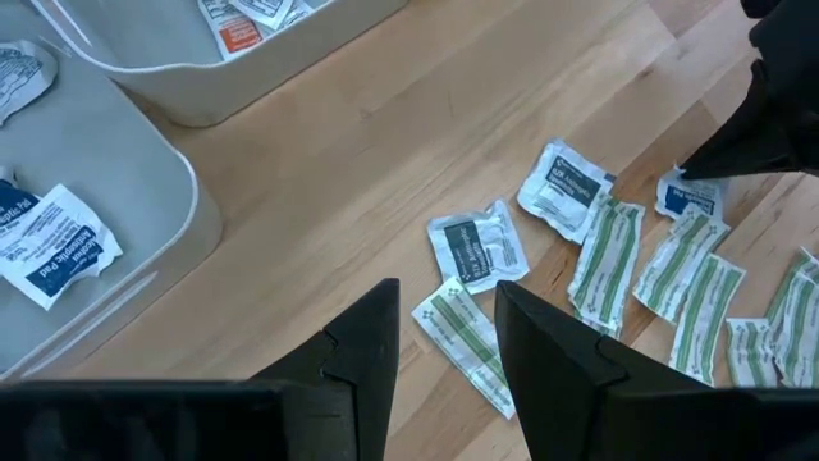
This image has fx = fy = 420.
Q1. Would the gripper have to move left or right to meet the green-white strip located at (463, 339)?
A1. right

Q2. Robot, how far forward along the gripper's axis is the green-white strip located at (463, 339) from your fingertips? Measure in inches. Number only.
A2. 4.5

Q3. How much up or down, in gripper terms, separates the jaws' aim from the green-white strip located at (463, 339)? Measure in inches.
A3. 3.4 down

